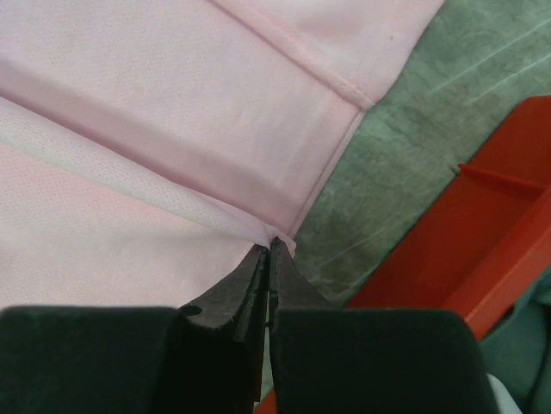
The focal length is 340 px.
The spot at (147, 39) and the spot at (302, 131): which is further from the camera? spot at (302, 131)
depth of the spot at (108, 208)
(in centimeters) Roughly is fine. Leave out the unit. 15
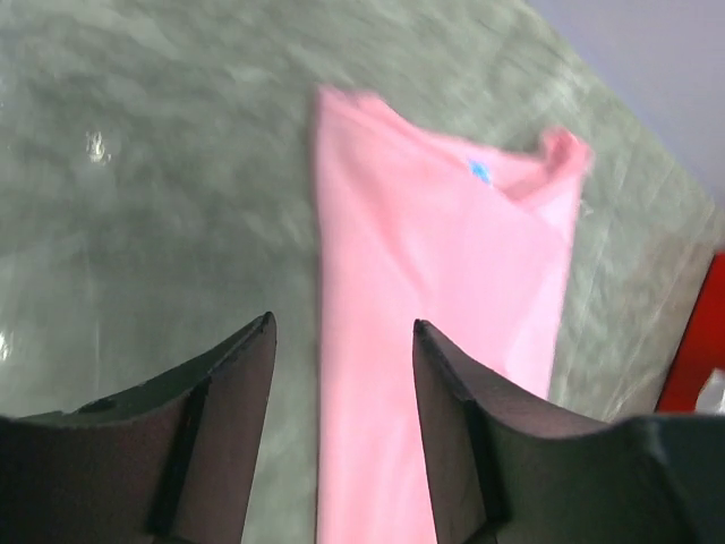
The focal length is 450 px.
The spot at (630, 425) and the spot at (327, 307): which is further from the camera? spot at (327, 307)
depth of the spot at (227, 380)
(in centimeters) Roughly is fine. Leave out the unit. 10
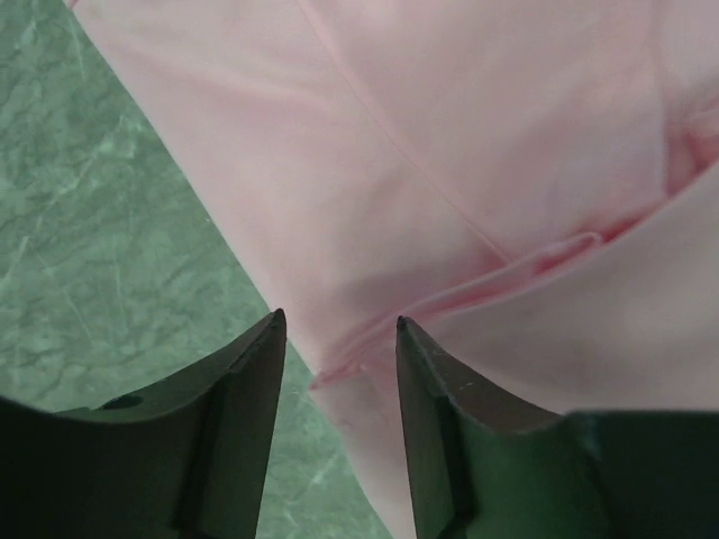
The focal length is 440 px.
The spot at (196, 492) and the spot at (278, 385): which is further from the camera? spot at (278, 385)
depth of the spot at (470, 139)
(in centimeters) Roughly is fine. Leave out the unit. 17
